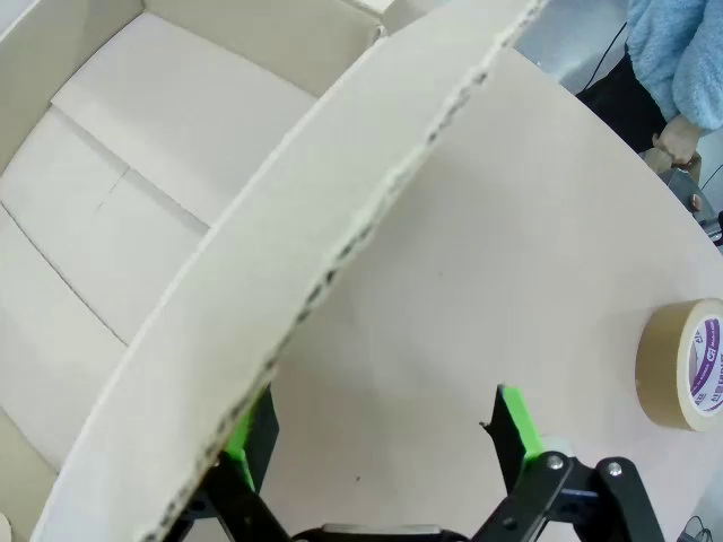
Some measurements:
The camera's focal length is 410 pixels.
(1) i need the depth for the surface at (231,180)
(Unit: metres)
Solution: Estimated at 0.261m.
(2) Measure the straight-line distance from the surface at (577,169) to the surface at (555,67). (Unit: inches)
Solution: 59.5in
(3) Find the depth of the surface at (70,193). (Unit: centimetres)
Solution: Close to 24.6cm.
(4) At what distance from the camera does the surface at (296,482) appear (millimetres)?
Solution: 237mm from the camera.
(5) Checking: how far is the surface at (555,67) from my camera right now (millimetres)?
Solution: It's about 1401mm away.
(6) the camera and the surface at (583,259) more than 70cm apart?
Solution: Nope.
